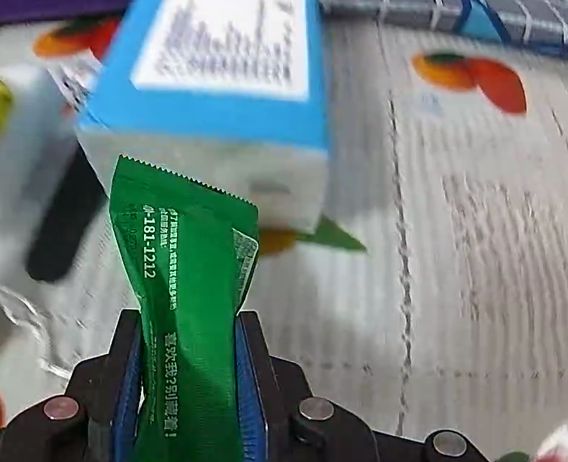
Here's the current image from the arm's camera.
The additional distance from the camera to the surface at (385, 395), beyond the surface at (119, 387), is 77 millimeters.
The additional distance from the camera to the surface at (387, 81), beyond the surface at (250, 380), is 152 millimeters.
The additional distance from the camera to the surface at (525, 145), beyond the surface at (306, 33), is 63 millimeters.
Between the surface at (387, 81) and the surface at (119, 387), the distance is 222 millimeters.
The camera depth at the surface at (440, 85) is 248 millimeters.
In the real scene, the surface at (385, 395) and the surface at (440, 85) are separated by 182 millimeters, point to point.
Taking depth into account, the surface at (250, 380) and the surface at (525, 145) are 222 millimeters apart.
